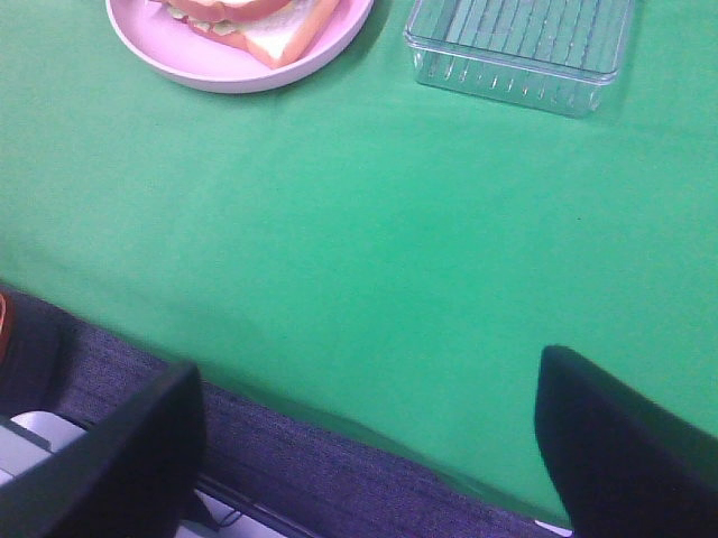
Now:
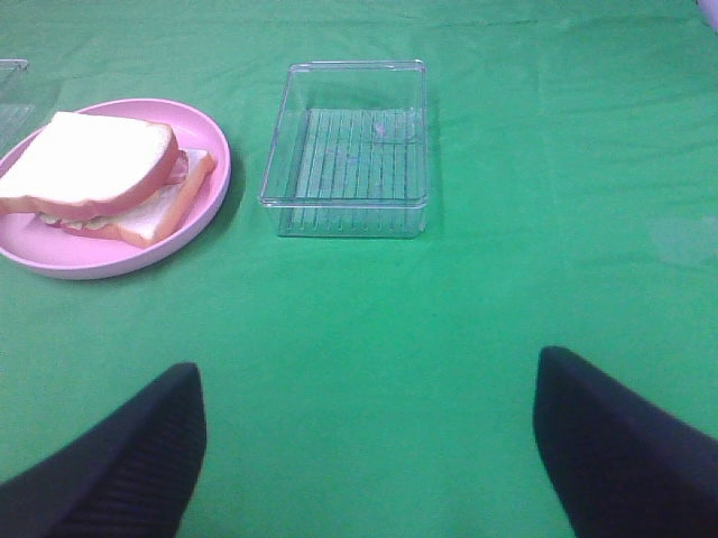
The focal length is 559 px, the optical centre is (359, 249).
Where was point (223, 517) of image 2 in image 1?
[309, 371]
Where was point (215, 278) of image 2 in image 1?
[340, 119]
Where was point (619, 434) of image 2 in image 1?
on the gripper
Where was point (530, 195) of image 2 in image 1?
out of view
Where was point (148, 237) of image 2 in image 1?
[276, 56]
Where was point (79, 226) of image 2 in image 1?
[205, 28]
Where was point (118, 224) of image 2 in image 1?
[246, 33]
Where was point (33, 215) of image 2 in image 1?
[160, 5]
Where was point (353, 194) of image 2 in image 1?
[518, 48]
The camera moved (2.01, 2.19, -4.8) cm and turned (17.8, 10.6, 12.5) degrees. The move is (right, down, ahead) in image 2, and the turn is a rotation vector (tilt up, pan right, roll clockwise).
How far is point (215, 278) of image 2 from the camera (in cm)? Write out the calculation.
In image 1: (340, 119)
Lens distortion: small
Without the rotation = (340, 119) rotated by (-17.8, -10.6, -12.5) degrees = (227, 312)
Parallax in y = 312 − 278 = 34 px
Pixels from centre = 312 − 249 = 63 px
Depth = (focal length × move down − pixels from centre × move ahead) ÷ parallax = (559 × 2.19 − 63 × (-4.8)) ÷ 34 = (1224.21 − (-302.4)) ÷ 34 = 1526.61 ÷ 34 = 44.9 cm
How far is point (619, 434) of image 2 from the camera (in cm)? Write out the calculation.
In image 1: it moves with the camera, so can't triangulate
Depth by eye ≈ 8.6 cm
